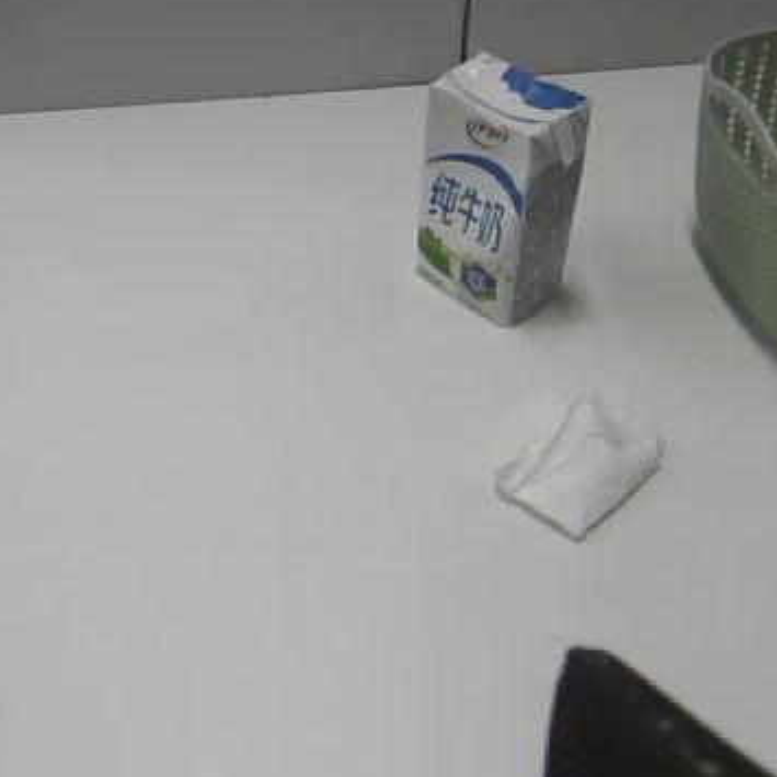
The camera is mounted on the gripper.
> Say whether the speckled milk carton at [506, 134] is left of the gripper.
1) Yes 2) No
2
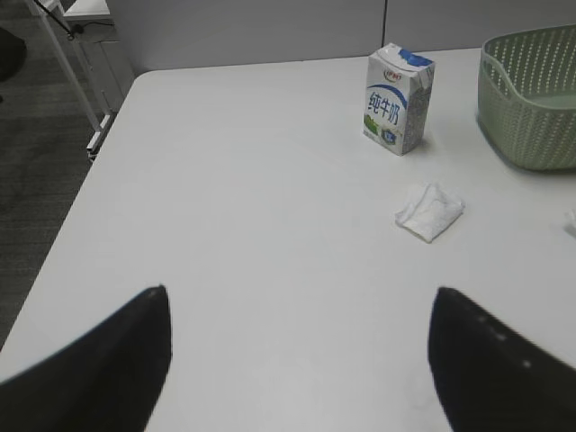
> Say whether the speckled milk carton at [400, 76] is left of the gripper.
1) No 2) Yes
1
